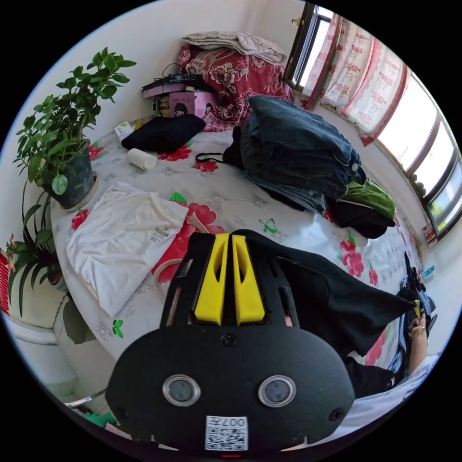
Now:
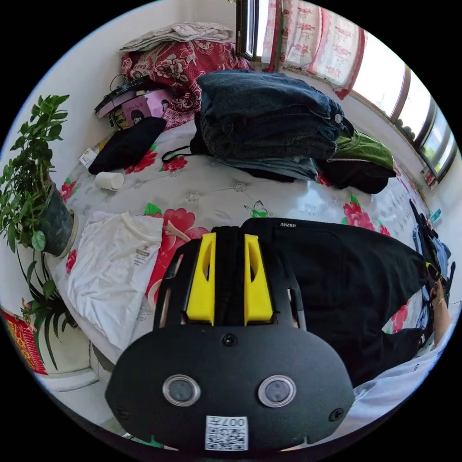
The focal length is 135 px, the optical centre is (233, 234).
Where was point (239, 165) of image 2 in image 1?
[262, 184]
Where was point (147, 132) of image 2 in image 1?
[187, 128]
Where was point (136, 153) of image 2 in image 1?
[174, 143]
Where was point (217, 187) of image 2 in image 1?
[240, 198]
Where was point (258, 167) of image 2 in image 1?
[277, 190]
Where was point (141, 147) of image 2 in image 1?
[179, 140]
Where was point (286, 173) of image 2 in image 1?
[299, 202]
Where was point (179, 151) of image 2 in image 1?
[212, 156]
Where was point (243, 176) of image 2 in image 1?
[263, 194]
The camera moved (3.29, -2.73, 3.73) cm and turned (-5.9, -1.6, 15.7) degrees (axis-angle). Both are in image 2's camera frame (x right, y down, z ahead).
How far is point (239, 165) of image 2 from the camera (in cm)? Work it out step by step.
Same point in image 1: (262, 184)
Lens distortion: too large to triangulate
Depth by eye: about 32.7 cm
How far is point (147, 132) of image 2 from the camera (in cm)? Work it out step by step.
Same point in image 1: (187, 128)
Lens distortion: too large to triangulate
Depth by eye: about 35.4 cm
